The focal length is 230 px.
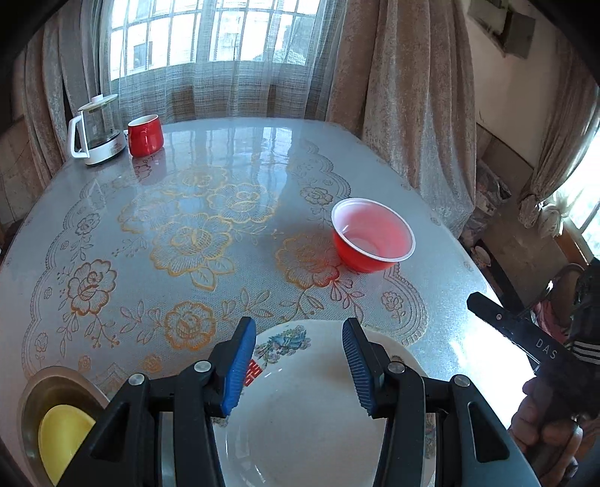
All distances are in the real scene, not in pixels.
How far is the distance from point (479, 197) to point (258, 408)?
81.97 inches

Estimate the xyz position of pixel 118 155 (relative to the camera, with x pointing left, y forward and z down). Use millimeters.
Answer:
(467, 413, -276)

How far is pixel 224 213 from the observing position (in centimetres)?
32.6

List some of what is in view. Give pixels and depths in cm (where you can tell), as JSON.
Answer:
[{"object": "small yellow bowl", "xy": [63, 438]}, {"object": "desk", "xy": [210, 157], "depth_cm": 43.1}, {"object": "small red mug", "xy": [145, 135], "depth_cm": 36.9}, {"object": "shiny round metal bowl", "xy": [45, 381]}, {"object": "white handle", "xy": [73, 138]}]

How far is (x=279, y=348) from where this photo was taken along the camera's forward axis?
169mm

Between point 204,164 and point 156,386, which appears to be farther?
point 204,164

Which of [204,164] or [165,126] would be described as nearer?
[204,164]

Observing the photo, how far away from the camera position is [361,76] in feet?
2.204

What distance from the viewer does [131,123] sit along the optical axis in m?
0.359

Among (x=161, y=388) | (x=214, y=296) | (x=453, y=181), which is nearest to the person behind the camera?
(x=161, y=388)

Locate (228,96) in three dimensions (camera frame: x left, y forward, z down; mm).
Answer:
(284, 734, -676)

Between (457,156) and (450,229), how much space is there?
466 mm

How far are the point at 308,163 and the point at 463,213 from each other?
1.203 meters

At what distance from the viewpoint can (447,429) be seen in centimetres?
4.9

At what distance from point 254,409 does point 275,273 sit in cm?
15.8

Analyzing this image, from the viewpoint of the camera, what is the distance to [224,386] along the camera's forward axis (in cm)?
7.0

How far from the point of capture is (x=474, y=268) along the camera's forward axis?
35.6cm

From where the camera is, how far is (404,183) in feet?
1.653
